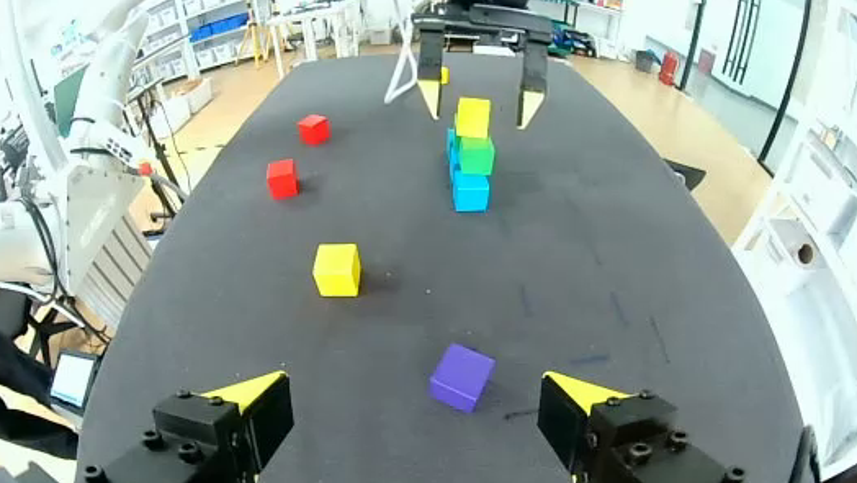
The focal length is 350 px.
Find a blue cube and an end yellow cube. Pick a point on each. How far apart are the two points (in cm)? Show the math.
Blue cube: pixel (470, 187), depth ~ 31.9 cm
End yellow cube: pixel (339, 269), depth ~ 24.8 cm
Gap in the image plane ~ 12.8 cm
Depth gap = 31.9 - 24.8 = 7.1 cm
Straight-line distance = sqrt(gap in the image plane**2 + depth gap**2) = sqrt(12.8**2 + 7.1**2) = 14.6 cm
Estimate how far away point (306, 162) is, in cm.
40.3
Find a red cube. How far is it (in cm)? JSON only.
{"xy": [313, 128], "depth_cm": 41.6}
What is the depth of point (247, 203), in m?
0.354
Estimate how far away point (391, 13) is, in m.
3.234
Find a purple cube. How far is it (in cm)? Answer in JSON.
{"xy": [462, 374], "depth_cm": 19.3}
